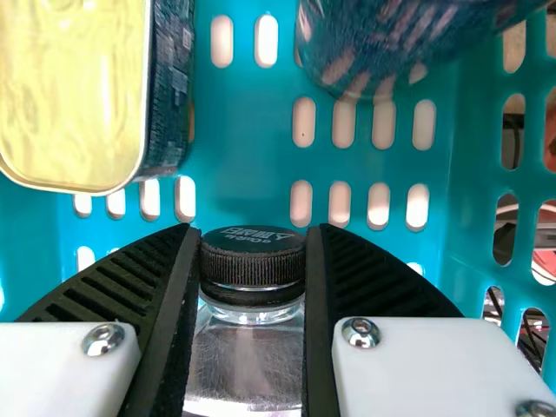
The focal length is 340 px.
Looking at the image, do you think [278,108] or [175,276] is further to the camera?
[278,108]

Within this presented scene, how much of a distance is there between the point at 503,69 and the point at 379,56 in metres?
0.067

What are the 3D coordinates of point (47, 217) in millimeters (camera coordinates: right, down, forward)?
(-112, 7, 164)

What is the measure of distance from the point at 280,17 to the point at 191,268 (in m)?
0.115

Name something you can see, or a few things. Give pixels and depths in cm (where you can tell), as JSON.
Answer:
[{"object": "yellow-topped tin", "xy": [74, 96], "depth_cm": 10.9}, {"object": "bottle", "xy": [248, 360]}]

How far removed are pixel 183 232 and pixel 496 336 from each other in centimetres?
9.5

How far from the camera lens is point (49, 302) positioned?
80 millimetres

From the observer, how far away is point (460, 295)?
146 mm

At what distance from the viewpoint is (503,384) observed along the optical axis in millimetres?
57

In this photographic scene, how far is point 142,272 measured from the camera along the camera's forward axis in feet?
0.313

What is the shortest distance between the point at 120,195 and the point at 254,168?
0.068m

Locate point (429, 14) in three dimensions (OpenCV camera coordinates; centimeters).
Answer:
(2.7, -3.3, 5.9)

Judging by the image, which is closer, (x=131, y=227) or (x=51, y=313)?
(x=51, y=313)

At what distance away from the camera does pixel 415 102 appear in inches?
5.92

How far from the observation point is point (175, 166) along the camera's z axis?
149 mm

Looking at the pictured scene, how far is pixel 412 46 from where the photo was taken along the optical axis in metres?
0.075

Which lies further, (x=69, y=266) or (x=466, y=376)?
(x=69, y=266)

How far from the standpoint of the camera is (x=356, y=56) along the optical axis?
3.54 inches
